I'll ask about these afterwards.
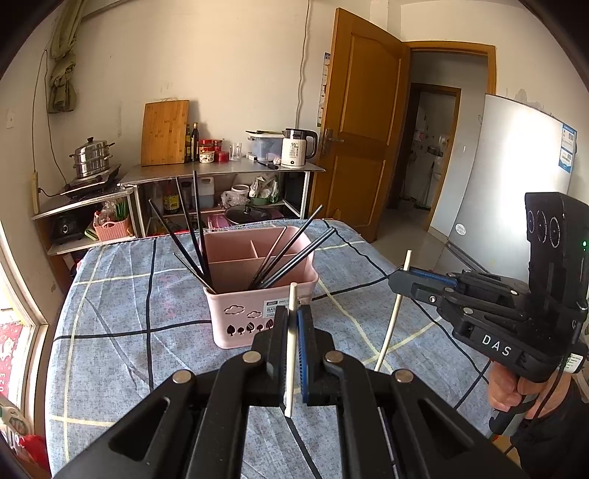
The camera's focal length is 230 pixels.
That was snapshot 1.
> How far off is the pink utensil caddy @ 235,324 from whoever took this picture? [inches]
11.3 inches
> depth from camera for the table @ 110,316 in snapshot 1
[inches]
11.5 inches
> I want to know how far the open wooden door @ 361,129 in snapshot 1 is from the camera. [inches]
54.6 inches
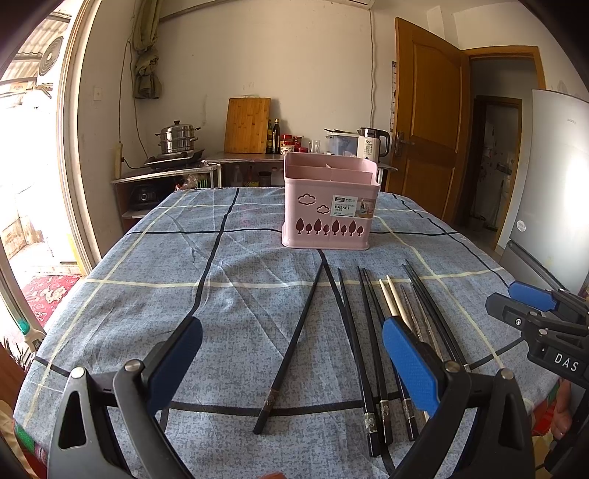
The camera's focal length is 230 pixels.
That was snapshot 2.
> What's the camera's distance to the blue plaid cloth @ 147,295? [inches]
9.2 inches
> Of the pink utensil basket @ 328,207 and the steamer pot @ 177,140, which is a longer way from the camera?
The steamer pot
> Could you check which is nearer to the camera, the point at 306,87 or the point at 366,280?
The point at 366,280
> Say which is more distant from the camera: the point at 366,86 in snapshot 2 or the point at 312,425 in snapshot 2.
The point at 366,86 in snapshot 2
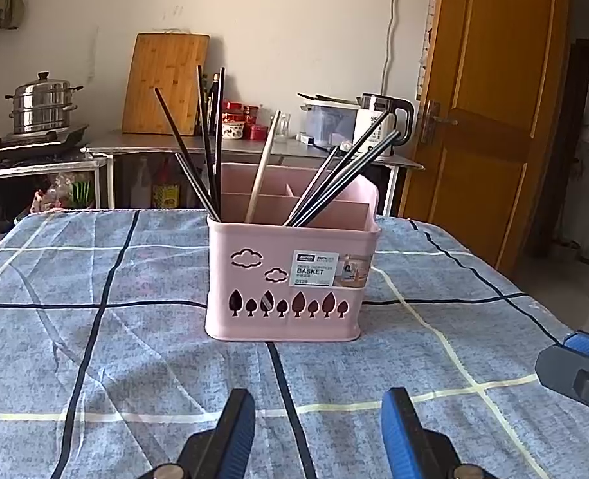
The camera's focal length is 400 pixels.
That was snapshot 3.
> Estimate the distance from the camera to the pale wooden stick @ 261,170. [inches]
13.2 inches
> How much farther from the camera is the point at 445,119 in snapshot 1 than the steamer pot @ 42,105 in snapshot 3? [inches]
43.7 inches
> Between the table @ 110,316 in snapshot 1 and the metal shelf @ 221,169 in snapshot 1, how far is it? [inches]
40.8 inches
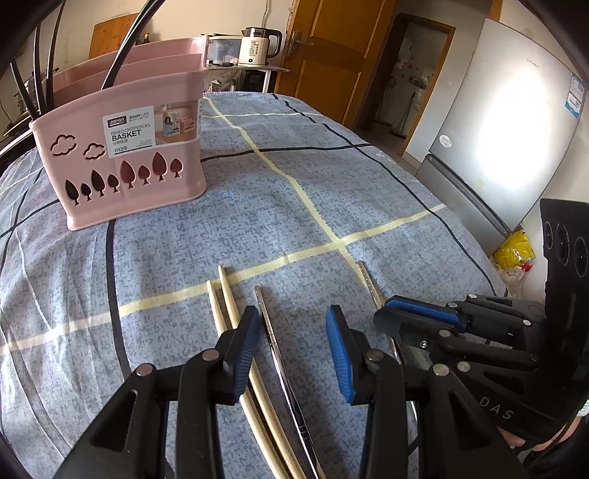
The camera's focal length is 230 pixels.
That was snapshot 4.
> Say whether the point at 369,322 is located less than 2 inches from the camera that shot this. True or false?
False
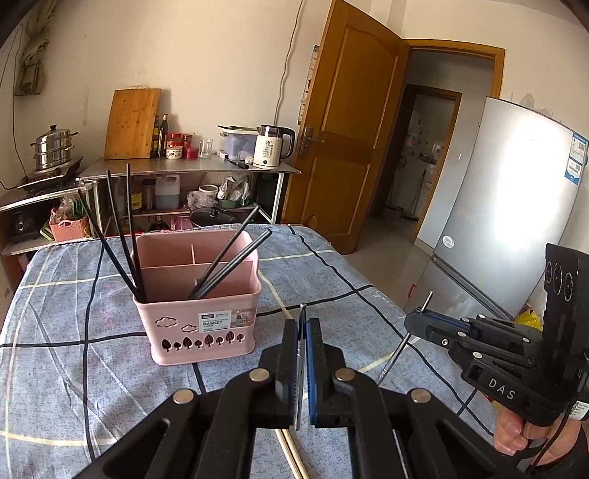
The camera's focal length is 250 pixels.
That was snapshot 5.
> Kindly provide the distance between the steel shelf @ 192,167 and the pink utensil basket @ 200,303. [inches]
41.3 inches
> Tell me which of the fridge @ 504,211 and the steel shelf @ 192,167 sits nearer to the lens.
The fridge
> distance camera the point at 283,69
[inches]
55.9 inches
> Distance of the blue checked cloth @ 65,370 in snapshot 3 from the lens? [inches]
10.5 inches
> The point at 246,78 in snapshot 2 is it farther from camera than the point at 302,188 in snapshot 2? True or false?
True
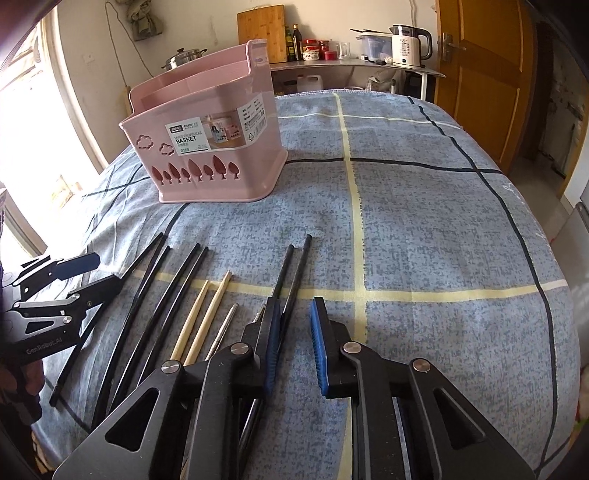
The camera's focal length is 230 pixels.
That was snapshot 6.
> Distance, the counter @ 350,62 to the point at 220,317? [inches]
49.5 inches
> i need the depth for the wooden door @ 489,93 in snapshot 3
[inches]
58.2 inches
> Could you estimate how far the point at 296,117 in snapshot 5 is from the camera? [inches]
65.3 inches
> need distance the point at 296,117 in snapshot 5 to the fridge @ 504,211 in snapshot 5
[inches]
58.3 inches
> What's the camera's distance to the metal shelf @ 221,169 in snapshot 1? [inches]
45.4 inches
